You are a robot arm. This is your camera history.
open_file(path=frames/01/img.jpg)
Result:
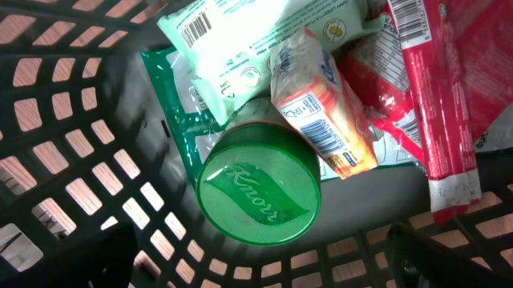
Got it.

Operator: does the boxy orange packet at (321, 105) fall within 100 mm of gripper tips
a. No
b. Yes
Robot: b.
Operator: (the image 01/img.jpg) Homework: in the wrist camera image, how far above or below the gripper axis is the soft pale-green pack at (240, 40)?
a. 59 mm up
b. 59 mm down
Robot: a.
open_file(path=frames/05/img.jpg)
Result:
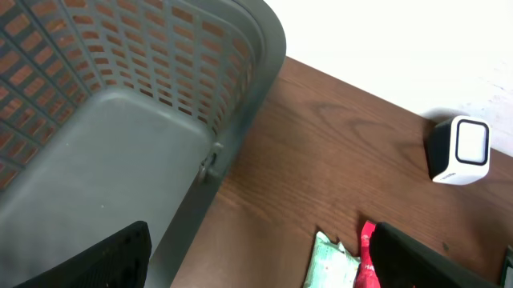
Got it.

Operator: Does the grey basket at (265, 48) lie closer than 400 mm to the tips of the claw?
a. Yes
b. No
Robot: a.
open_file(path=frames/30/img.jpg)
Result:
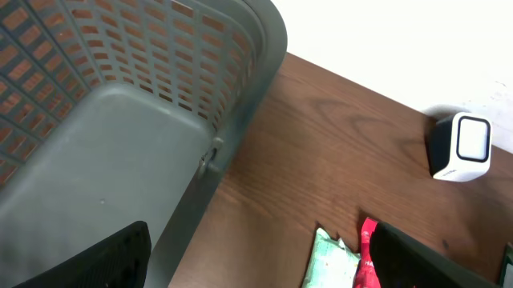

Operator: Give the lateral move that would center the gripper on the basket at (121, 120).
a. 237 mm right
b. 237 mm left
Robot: b.
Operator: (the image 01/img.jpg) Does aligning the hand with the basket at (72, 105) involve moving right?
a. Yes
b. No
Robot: b.
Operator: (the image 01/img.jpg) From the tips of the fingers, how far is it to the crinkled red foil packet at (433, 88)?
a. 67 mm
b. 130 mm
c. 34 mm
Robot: b.
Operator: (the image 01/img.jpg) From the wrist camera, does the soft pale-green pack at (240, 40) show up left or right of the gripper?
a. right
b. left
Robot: b.
